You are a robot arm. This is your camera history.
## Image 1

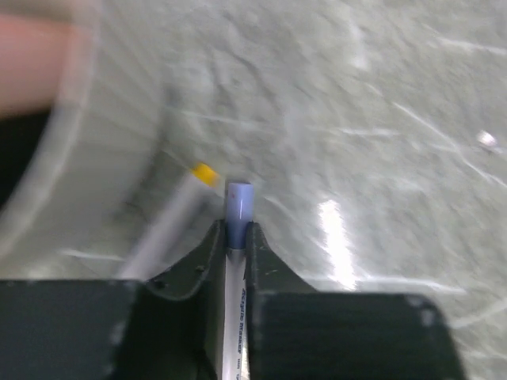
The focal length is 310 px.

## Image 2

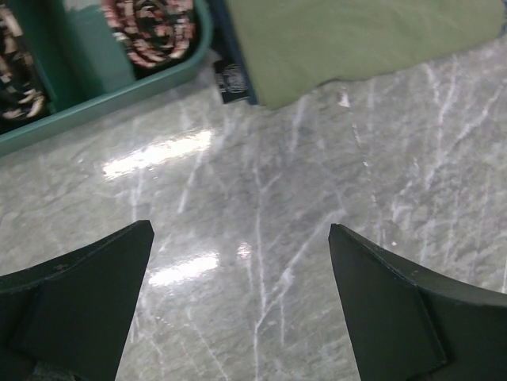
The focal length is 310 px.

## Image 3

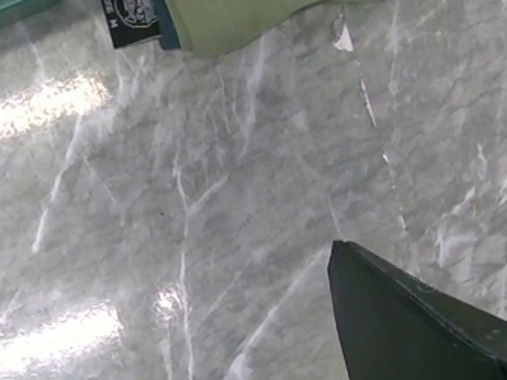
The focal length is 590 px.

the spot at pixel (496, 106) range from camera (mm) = 341
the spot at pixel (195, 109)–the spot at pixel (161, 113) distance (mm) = 18
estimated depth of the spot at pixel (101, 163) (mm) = 302
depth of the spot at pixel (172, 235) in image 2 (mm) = 312
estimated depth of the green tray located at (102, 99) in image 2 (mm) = 209
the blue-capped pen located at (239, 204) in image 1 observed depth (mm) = 143
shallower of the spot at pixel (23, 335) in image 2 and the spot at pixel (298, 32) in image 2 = spot at pixel (23, 335) in image 2
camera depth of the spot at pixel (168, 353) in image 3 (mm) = 325
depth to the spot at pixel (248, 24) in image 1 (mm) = 148
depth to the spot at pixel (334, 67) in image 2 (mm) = 278
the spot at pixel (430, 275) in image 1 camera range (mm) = 165
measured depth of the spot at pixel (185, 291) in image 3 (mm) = 322
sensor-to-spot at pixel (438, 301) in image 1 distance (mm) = 166
